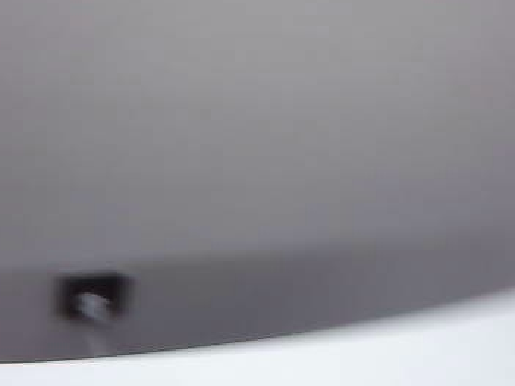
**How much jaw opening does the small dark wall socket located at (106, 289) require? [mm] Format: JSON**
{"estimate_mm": 96}

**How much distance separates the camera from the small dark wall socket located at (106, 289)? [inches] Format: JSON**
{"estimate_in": 36.8}

